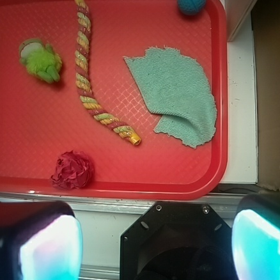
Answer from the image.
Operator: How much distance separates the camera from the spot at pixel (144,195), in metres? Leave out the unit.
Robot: 0.27
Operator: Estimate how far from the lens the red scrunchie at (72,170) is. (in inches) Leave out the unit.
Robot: 10
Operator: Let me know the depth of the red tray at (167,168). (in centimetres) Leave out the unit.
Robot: 28
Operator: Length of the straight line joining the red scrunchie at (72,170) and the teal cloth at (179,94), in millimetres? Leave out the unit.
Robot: 169
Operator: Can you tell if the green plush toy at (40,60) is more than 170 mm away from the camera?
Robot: Yes.
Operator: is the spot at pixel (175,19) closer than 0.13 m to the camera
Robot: No.
